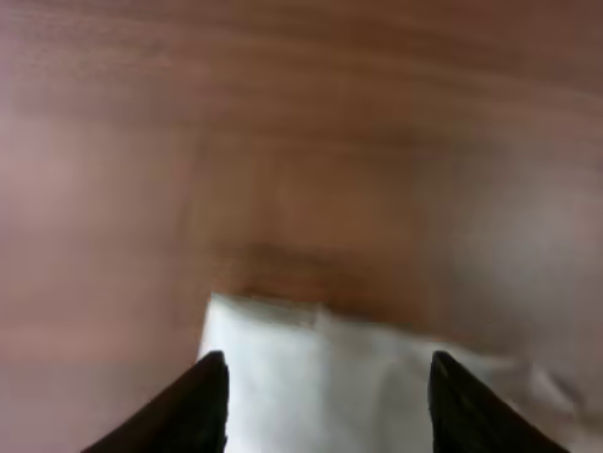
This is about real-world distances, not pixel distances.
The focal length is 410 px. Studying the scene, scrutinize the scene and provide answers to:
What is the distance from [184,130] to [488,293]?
0.17 meters

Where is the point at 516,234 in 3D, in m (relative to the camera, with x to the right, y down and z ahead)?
(0.114, 0.004, 0.206)

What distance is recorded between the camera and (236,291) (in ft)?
0.62

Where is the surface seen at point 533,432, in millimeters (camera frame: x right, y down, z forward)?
(34, 31, 58)

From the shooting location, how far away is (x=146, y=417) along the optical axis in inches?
2.60

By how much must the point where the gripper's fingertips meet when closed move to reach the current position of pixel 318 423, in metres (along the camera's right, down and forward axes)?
(0.002, 0.064, 0.108)

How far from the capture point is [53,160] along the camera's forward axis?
174 millimetres

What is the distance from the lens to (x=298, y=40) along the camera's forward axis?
0.18m

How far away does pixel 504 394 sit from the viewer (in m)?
0.22

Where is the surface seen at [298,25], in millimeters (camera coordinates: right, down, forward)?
(-1, -89, 181)

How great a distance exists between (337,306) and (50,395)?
131 millimetres

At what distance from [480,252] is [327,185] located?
0.09 metres

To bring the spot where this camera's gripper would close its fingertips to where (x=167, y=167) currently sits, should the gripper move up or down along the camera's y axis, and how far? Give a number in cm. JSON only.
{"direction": "up", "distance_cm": 5.9}

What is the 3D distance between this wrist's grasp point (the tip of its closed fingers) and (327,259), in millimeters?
101

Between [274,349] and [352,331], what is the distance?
0.127 feet

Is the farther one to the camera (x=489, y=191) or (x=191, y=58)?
(x=489, y=191)

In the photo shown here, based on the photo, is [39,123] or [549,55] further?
[549,55]

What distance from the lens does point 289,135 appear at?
185 mm

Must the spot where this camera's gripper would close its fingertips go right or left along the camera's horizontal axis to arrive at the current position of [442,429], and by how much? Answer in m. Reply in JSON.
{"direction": "right", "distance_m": 0.023}

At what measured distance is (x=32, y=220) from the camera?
17.5 cm

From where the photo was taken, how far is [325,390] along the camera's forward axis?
20.1 cm

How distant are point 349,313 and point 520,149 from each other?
0.12 m

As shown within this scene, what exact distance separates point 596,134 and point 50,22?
262 millimetres

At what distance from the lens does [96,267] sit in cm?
18.1

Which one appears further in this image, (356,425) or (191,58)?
(356,425)
